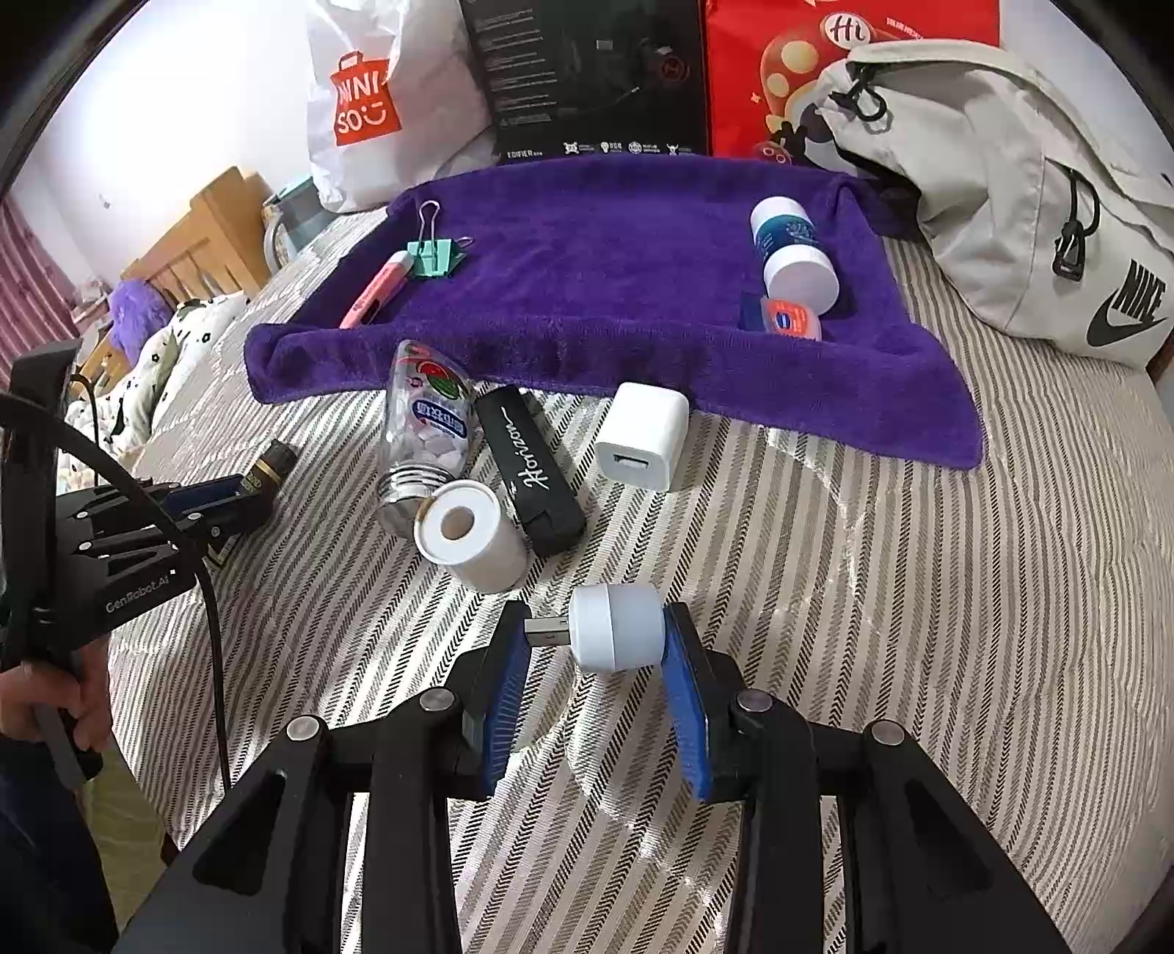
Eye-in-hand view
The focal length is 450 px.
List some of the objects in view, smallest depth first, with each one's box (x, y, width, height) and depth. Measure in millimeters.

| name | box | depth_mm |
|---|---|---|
| white USB charger | [524, 583, 142, 90] | 104 |
| white paper roll | [414, 480, 114, 113] | 139 |
| white USB charger | [594, 382, 95, 110] | 148 |
| clear candy bottle | [376, 341, 97, 198] | 160 |
| white pill bottle | [750, 196, 89, 120] | 170 |
| purple towel | [244, 156, 738, 311] | 230 |
| pink utility knife | [339, 250, 76, 79] | 245 |

